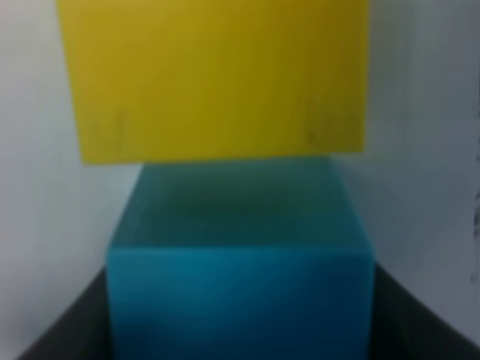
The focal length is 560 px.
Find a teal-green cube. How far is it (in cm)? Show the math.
Pixel: (240, 260)
Endpoints: (108, 258), (372, 258)
Size in the image = 372 - 108 = 264 px
Actual size ≈ 4.2 cm
Distance from the camera = focal length * actual size / size in the image = 560 * 4.2 / 264 = 8.9 cm
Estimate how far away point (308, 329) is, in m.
0.092
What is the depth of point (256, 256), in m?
0.088
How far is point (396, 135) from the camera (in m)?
0.124
